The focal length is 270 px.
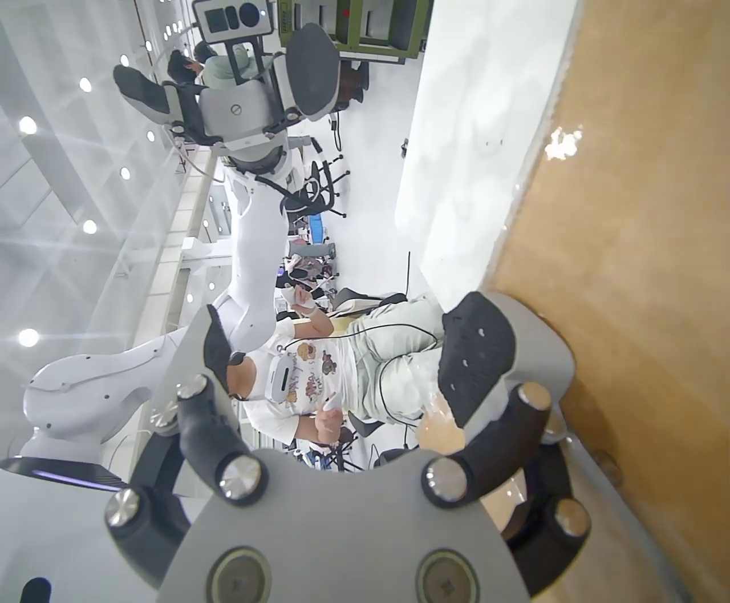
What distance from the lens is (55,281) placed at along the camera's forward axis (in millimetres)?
3203

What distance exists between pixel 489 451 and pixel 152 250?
6.063 meters

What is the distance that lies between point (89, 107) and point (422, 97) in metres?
5.639

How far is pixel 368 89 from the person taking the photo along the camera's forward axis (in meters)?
2.319

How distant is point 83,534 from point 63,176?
504.0cm

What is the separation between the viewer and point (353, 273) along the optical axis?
339.7cm

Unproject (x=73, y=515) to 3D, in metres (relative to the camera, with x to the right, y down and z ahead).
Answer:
(-0.290, 0.233, 0.250)

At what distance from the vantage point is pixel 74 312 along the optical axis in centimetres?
340.7

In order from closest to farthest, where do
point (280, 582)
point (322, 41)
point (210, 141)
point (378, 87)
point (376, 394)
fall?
1. point (280, 582)
2. point (322, 41)
3. point (210, 141)
4. point (376, 394)
5. point (378, 87)

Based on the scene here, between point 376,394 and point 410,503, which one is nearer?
point 410,503

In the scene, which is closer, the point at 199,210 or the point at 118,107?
the point at 118,107

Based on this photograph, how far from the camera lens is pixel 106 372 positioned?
387 mm

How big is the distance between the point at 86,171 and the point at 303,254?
328.4 centimetres

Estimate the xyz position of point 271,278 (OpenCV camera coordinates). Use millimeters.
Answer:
(-132, -21, 437)

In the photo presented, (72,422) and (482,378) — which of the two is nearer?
(482,378)

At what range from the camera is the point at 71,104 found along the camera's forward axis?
3.348 metres

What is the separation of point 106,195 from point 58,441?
5.265 metres

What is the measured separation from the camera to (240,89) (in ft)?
0.709

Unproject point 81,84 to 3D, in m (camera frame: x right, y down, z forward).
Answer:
(-3.875, -2.995, 3.476)

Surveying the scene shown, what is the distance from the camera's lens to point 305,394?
98.1 cm

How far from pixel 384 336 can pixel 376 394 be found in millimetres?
196

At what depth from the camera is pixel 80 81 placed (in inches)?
135.41

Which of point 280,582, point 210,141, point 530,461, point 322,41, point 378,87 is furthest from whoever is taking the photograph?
point 378,87
